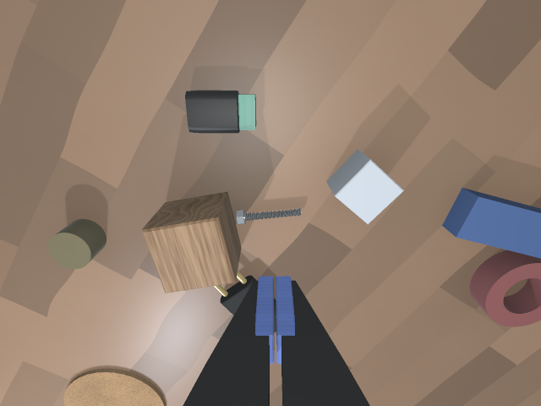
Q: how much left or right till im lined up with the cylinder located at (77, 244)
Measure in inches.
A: left: 5.1
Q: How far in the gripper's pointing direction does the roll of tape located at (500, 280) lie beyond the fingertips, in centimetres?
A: 8.5
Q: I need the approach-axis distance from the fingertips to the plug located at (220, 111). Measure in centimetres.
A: 8.7
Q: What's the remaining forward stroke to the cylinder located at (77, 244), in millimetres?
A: 79
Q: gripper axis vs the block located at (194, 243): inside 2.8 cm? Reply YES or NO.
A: NO
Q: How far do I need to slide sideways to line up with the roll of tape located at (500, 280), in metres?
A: right: 0.161
